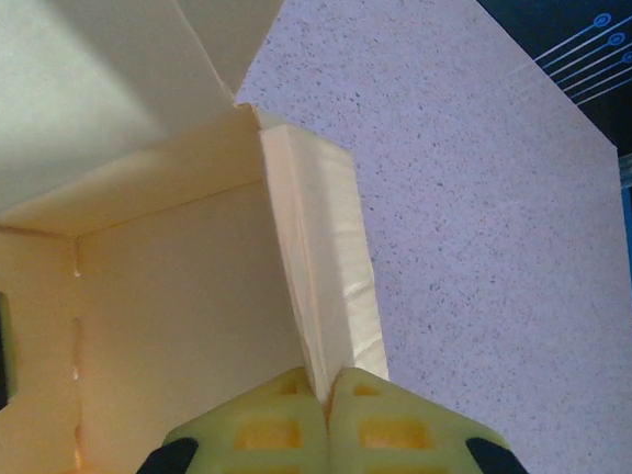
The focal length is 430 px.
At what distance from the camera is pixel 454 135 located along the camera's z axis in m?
0.413

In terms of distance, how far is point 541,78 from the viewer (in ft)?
1.870

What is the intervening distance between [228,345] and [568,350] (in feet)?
1.459

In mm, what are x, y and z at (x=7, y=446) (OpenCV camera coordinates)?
(-92, 62, 129)

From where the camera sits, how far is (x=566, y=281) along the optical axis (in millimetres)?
475

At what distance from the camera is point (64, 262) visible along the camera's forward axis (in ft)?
0.484

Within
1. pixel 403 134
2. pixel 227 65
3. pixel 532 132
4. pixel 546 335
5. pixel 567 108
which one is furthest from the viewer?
pixel 567 108

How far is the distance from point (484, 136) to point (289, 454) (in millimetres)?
447

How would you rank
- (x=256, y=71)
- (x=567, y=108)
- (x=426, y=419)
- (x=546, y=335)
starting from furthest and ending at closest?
(x=567, y=108) → (x=546, y=335) → (x=256, y=71) → (x=426, y=419)

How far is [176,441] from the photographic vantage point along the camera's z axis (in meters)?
0.064

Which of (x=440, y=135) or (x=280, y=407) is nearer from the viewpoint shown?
(x=280, y=407)

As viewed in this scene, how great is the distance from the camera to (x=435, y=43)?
43.3cm

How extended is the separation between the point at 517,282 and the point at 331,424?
0.400 m

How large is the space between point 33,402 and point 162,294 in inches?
2.09

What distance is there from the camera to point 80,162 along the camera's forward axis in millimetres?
113

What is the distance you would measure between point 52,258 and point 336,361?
0.369 ft

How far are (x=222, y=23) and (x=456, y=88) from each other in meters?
0.378

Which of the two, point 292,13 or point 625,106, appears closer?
point 292,13

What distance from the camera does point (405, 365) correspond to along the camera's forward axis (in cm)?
30.7

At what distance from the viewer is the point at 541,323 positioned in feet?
1.394

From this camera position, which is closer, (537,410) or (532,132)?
(537,410)

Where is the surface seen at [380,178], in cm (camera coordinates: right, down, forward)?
(5.1, -4.6, 33.8)

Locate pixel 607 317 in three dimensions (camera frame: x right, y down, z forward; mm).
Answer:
(356, 99, 514)
